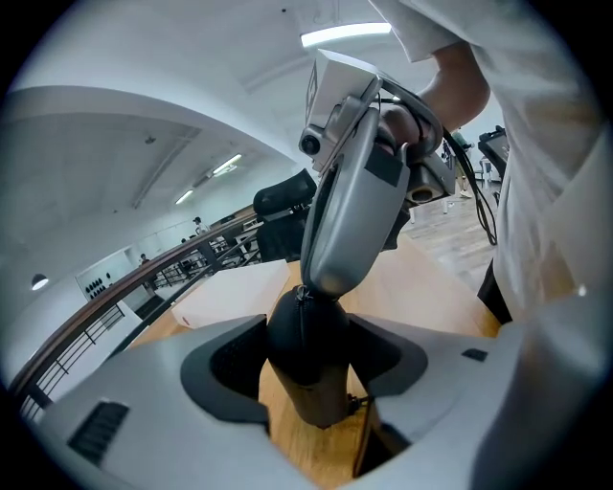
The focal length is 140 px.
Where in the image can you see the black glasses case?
[305, 334]

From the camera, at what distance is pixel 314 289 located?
0.267 feet

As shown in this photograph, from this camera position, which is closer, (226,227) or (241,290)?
(241,290)

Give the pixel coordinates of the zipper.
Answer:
[299,293]

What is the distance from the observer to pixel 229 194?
178.65 inches

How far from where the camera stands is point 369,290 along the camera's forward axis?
27.2 centimetres

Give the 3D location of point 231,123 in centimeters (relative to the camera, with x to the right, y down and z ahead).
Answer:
(-91.4, -150.0, 136.9)

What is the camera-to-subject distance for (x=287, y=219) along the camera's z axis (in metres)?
0.742

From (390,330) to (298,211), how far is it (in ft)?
2.268

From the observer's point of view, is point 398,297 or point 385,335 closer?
point 385,335

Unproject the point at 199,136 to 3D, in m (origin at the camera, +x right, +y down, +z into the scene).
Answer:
(-2.317, -2.387, 2.315)

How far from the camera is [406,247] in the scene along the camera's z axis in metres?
0.354

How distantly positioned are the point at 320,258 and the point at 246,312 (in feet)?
0.806

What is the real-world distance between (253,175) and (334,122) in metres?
5.027

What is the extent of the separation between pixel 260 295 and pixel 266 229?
0.543 m

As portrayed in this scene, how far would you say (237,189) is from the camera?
4.462 meters

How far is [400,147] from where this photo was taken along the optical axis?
74 millimetres

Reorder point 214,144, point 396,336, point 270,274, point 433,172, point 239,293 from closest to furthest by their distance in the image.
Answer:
point 396,336 < point 433,172 < point 239,293 < point 270,274 < point 214,144

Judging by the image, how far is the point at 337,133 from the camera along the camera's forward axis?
92 mm
